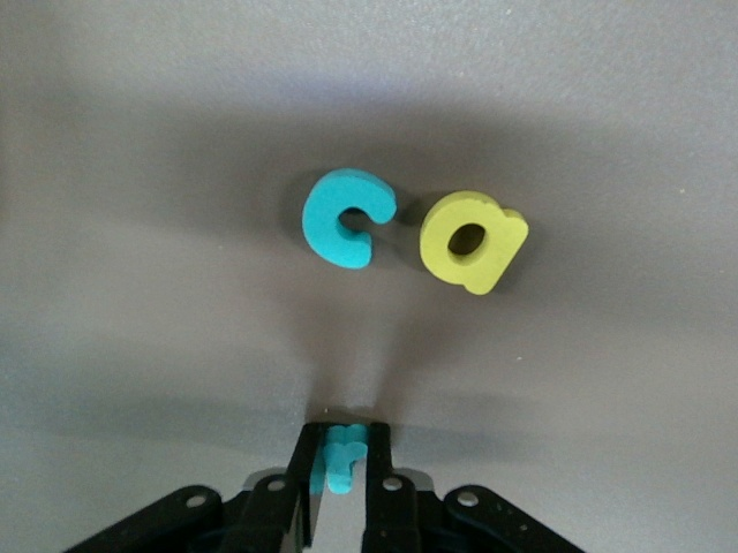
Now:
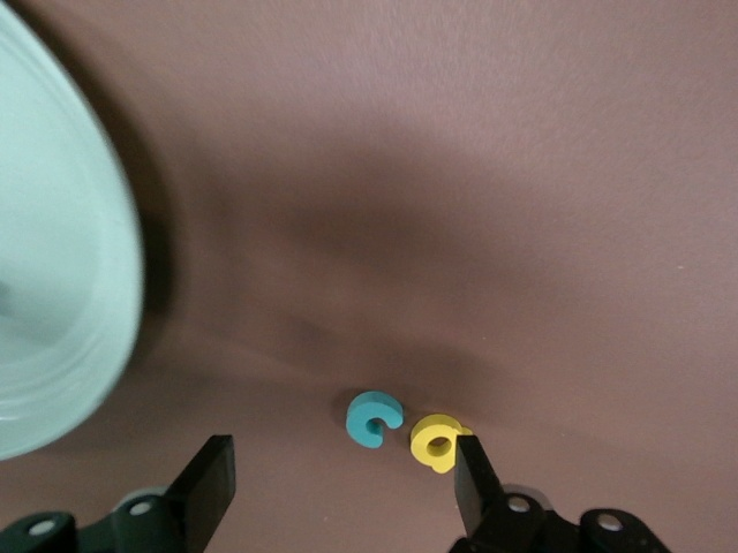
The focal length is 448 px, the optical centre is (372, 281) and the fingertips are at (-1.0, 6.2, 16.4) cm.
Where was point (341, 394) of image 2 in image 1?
[293, 184]
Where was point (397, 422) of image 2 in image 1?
[387, 210]
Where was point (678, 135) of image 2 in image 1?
out of view
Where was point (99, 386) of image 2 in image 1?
out of view
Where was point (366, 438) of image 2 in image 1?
[342, 251]
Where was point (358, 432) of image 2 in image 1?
[326, 241]
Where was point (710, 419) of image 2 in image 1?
out of view
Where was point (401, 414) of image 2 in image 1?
[393, 195]
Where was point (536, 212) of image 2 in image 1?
out of view
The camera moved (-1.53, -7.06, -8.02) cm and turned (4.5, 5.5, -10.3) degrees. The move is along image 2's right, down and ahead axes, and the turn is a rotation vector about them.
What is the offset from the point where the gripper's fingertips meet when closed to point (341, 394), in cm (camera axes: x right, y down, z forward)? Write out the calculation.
Match in image 1: (293, 184)
Lens distortion: small
With the camera's turn undone = (293, 184) rotated by (-4.5, -5.5, 10.3) degrees = (265, 202)
Parallax in y = 202 - 394 = -192 px
Pixels from centre = 202 - 281 = -79 px
Depth = (focal length × move down - pixels from centre × move ahead) / parallax = (448 × (-7.06) - (-79) × (-8.02)) / (-192) = (-3162.88 - 633.58) / (-192) = -3796.46 / (-192) = 19.8 cm
Right of the camera = (x - centre x) × depth / focal length = (341 - 372) × 19.8 / 448 = -1.4 cm
Down from the camera = (y - centre y) × depth / focal length = (394 - 281) × 19.8 / 448 = 5.0 cm
From the fingertips = (right, down, depth) - fingertips = (-1.4, 5.0, 19.8) - (-1.0, 6.2, 16.4) = (-0.4, -1.2, 3.4) cm
If I closed now, would that point be between the fingertips? no
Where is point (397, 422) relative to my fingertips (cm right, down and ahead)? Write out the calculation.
Match in image 1: (387, 210)
Lens distortion: small
With the camera's turn undone = (387, 210) rotated by (-4.5, -5.5, 10.3) degrees = (353, 245)
Parallax in y = 245 - 422 = -177 px
Pixels from centre = 245 - 281 = -36 px
Depth = (focal length × move down - pixels from centre × move ahead) / parallax = (448 × (-7.06) - (-36) × (-8.02)) / (-177) = (-3162.88 - 288.72) / (-177) = -3451.6 / (-177) = 19.5 cm
Right of the camera = (x - centre x) × depth / focal length = (397 - 372) × 19.5 / 448 = 1.1 cm
Down from the camera = (y - centre y) × depth / focal length = (422 - 281) × 19.5 / 448 = 6.1 cm
From the fingertips = (right, down, depth) - fingertips = (1.1, 6.1, 19.5) - (-1.0, 6.2, 16.4) = (2.1, -0.1, 3.1) cm
If I closed now, would that point be between the fingertips? no
